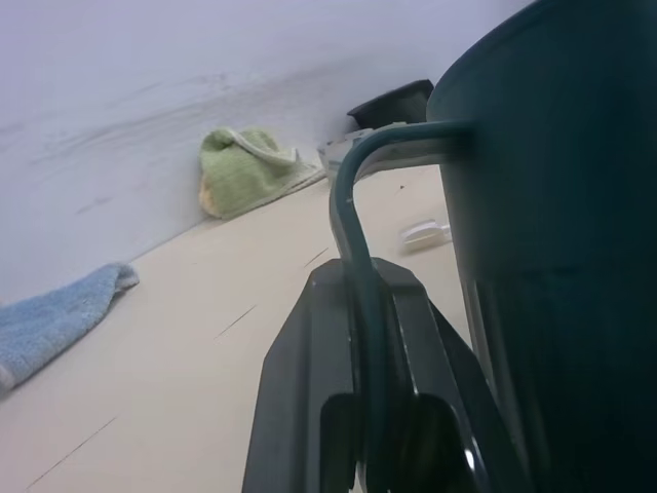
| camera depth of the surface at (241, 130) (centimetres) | 69.4 |
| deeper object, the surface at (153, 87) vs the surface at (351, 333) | surface at (153, 87) |
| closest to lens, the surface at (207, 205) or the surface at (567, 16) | surface at (567, 16) |
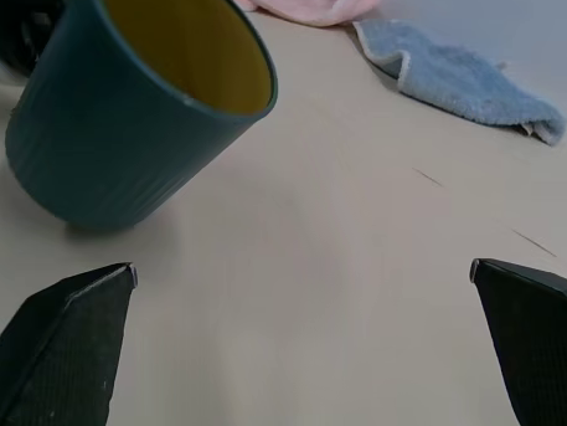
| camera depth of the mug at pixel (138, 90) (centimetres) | 15.3 |
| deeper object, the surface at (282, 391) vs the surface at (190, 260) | surface at (190, 260) |
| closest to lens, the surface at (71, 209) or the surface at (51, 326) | surface at (51, 326) |
